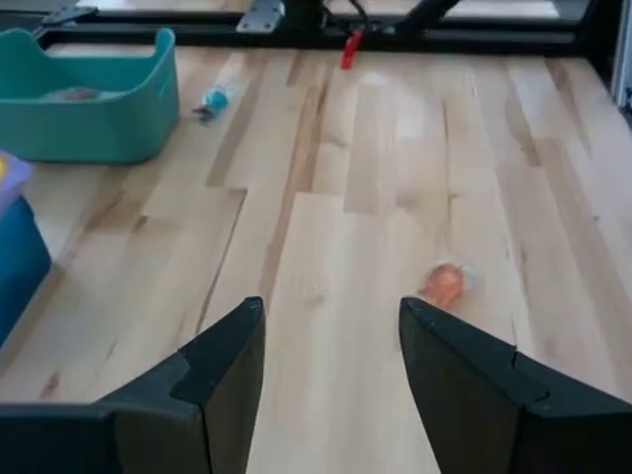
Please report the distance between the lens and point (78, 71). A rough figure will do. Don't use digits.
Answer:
four hundred sixty-eight millimetres
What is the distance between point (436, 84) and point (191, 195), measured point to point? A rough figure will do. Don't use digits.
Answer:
three hundred eleven millimetres
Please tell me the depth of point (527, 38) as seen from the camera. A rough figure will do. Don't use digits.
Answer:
five hundred forty millimetres
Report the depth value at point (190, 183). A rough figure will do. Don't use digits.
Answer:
three hundred ninety millimetres
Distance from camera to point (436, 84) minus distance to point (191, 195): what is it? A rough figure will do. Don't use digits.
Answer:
one hundred twenty-two millimetres
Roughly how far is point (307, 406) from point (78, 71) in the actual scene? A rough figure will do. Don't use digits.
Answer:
four hundred forty-six millimetres
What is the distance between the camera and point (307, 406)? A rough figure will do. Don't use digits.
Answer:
two hundred fifty-five millimetres
